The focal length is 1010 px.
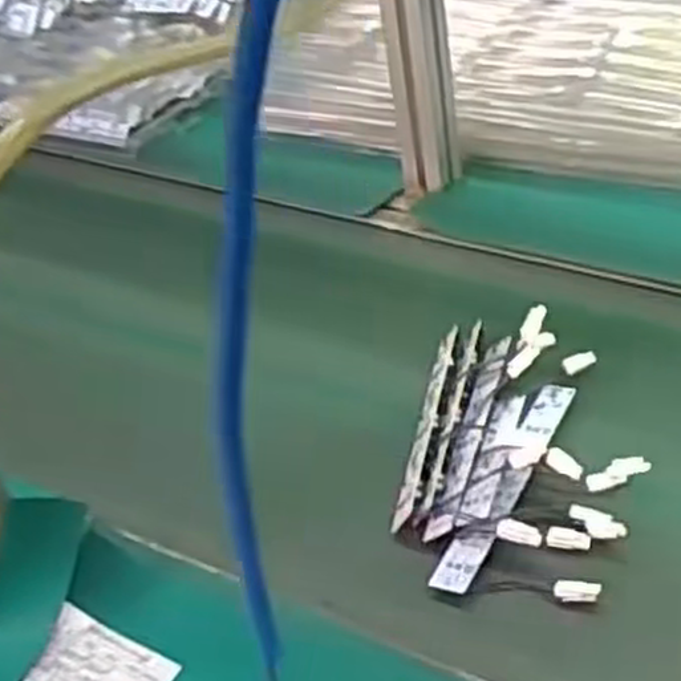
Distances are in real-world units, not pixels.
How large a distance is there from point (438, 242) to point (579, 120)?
16.5cm

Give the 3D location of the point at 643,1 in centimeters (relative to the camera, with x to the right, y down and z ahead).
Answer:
(34.4, -38.0, 113.2)

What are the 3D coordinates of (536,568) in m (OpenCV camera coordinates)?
(0.121, 0.139, 0.598)

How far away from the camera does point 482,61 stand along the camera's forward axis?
1045mm

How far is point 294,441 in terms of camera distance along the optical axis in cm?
71.0

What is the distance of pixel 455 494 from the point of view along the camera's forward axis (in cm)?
65.0

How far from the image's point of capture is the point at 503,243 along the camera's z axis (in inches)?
36.31

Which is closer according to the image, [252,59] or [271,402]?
[252,59]

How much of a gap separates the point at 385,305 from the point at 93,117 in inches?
21.84

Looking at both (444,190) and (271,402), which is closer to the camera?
(271,402)

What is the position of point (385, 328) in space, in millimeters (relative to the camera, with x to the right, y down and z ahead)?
(36, -8, 755)

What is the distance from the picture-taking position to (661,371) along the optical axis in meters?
0.72

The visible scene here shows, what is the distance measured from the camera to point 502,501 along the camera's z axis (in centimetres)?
63.6

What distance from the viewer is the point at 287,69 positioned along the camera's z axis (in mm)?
1074

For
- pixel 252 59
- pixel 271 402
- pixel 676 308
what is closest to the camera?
pixel 252 59

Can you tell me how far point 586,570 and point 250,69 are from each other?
16.10 inches

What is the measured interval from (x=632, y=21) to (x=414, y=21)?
35.0 cm

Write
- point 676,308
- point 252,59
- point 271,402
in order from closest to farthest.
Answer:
1. point 252,59
2. point 271,402
3. point 676,308

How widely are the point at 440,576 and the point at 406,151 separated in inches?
18.23

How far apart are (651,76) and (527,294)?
1.001 ft

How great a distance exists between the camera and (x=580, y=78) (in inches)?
38.44

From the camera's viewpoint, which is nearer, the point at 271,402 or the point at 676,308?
the point at 271,402

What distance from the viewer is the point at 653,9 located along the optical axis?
1.10 meters
